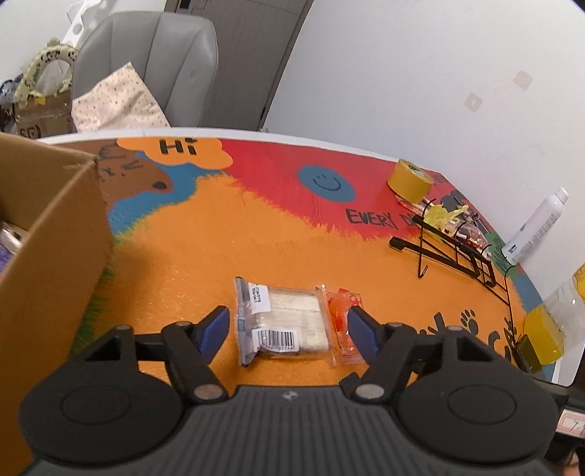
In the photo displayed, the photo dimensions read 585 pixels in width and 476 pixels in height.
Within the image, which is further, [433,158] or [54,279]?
[433,158]

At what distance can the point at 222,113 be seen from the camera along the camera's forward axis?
5.761 ft

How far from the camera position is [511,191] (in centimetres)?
58.6

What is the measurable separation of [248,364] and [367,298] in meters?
0.141

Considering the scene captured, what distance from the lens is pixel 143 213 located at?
240 millimetres

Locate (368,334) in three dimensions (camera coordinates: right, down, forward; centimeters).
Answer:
(3.3, 4.2, 11.3)

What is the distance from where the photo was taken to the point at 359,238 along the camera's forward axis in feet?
1.093

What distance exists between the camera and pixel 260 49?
1.482 m

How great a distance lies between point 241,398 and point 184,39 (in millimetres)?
926

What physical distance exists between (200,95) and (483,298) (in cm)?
84.3

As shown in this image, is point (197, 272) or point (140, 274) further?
point (197, 272)

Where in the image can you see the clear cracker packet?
(283, 324)

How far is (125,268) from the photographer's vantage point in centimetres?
19.5

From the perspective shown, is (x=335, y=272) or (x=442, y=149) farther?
(x=442, y=149)

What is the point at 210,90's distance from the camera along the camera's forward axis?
2.340 feet

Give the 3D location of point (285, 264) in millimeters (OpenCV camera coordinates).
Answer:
(-7, 25, 261)

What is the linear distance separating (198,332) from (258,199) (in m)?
0.229

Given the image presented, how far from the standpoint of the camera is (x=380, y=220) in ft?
1.263
